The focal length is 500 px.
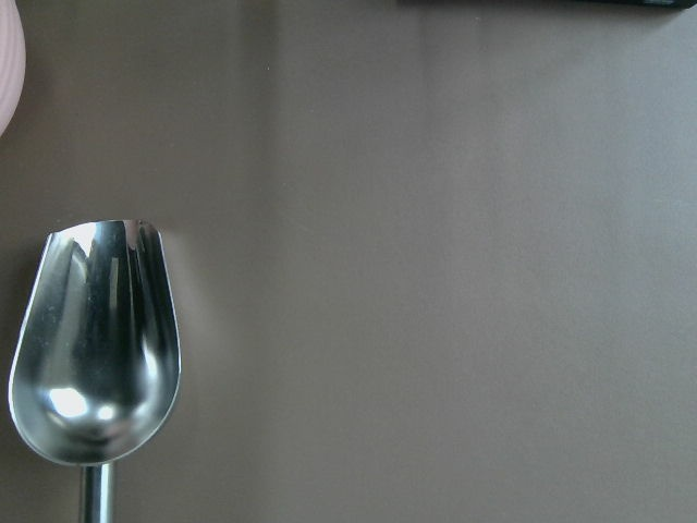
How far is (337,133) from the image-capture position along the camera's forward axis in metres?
0.335

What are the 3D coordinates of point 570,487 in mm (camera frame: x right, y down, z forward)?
(142, 147, 324)

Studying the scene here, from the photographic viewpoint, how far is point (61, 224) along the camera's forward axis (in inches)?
12.82

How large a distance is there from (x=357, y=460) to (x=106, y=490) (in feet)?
0.483

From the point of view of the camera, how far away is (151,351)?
30.6cm

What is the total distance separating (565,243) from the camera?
33.4 centimetres

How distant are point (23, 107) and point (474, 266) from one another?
31.5 cm

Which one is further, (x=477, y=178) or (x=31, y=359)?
(x=477, y=178)

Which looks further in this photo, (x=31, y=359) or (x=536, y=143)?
(x=536, y=143)

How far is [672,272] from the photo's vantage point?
0.335 meters

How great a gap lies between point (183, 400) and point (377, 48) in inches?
10.40

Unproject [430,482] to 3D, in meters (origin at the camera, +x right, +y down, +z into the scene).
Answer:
(0.052, 0.142, 0.322)

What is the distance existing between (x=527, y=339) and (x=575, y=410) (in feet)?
0.181

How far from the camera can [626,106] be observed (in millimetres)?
341

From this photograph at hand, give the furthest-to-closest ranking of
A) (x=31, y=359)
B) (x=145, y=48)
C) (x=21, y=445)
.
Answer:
(x=145, y=48) > (x=21, y=445) > (x=31, y=359)

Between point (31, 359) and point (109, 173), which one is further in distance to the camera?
point (109, 173)

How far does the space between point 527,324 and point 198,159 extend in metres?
0.242

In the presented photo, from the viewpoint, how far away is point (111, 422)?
29.8 cm

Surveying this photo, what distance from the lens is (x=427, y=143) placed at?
13.24 inches

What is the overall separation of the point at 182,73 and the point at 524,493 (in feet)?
1.161

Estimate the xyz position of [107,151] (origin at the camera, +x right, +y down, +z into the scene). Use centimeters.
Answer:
(-15.9, -7.1, 33.0)

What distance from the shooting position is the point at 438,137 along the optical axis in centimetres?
33.7

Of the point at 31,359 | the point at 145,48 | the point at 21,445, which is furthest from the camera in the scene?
the point at 145,48
